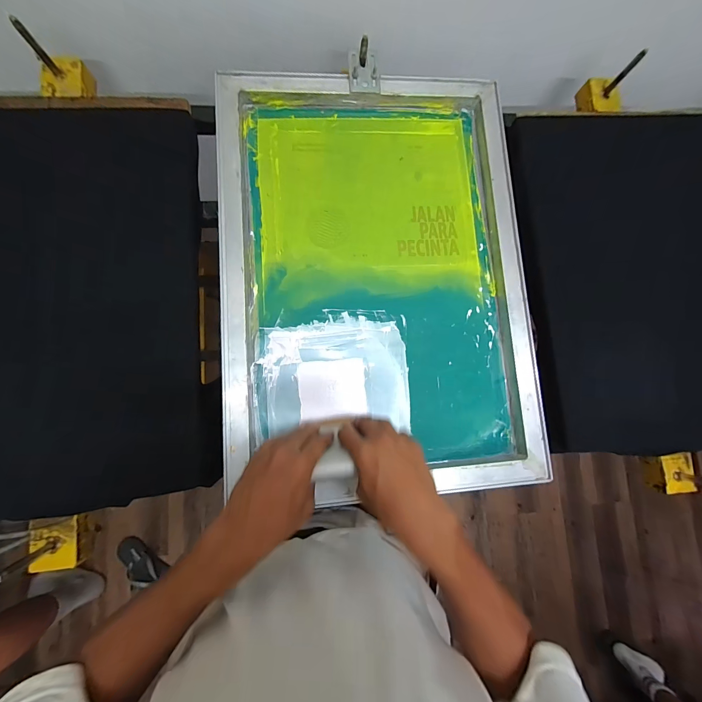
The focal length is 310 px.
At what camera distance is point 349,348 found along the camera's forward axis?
482 mm

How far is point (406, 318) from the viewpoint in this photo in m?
0.495

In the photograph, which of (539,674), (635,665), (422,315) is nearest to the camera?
(539,674)

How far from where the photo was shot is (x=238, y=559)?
0.265 metres

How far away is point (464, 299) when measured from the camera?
19.99 inches

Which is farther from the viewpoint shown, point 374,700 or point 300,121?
point 300,121

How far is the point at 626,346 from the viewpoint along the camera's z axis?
52.5 cm

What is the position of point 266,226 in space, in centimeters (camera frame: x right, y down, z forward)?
(-13.4, -19.7, 49.5)

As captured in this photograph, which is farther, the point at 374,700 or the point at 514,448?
the point at 514,448

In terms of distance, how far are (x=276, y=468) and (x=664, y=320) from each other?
0.652 metres

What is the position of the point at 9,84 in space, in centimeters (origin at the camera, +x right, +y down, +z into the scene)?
(-116.1, -90.6, 106.0)

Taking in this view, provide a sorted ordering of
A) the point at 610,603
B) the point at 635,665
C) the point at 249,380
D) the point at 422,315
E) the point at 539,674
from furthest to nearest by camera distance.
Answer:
the point at 610,603
the point at 635,665
the point at 422,315
the point at 249,380
the point at 539,674

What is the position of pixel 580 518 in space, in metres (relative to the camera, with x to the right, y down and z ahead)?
(0.983, 0.716, 1.333)

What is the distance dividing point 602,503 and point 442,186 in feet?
5.151

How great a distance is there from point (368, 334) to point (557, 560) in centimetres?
151.0

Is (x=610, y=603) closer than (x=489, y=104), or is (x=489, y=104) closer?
(x=489, y=104)

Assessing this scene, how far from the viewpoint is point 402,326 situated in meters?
0.493

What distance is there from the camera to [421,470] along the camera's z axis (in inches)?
12.33

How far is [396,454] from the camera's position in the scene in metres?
0.315

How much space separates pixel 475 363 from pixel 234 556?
0.407 metres

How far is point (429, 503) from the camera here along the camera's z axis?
29.3 cm

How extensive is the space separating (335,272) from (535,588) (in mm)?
1628

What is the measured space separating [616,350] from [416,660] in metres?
0.558
